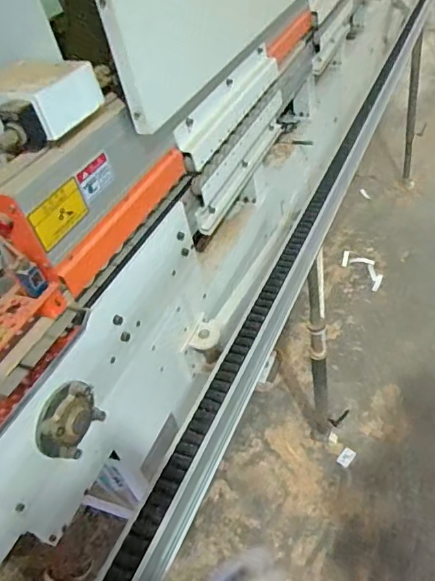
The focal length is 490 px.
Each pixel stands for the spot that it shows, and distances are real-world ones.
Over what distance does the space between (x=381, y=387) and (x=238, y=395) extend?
1092mm

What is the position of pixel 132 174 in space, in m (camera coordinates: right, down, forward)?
(-0.164, -0.236, 1.001)

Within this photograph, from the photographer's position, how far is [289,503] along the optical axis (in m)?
1.48

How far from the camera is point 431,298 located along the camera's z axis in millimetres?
1882

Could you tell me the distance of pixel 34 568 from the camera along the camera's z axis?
168.2cm

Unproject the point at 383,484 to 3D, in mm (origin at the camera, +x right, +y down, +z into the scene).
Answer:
(515, 590, 1450)

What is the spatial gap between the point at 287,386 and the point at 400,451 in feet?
1.51

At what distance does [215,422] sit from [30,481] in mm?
418

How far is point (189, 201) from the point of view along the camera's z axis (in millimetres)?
1199

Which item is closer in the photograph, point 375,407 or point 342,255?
point 375,407

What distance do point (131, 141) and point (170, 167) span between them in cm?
14.7

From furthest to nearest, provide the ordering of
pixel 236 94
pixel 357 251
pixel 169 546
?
pixel 357 251 > pixel 236 94 > pixel 169 546

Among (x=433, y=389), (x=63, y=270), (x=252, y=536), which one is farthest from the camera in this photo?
(x=433, y=389)

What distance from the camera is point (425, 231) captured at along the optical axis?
2.19 meters

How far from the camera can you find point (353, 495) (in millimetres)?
1458

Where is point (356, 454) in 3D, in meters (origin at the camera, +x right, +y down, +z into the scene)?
(0.455, 0.524, 1.535)

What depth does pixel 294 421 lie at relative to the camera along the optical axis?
167.4cm

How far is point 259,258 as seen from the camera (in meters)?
1.48

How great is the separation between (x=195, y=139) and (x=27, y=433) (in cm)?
71.4

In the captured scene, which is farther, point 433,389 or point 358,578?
point 433,389

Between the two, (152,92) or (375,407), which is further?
(375,407)

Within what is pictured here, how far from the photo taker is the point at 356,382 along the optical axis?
1716 mm

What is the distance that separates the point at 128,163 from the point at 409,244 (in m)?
1.61
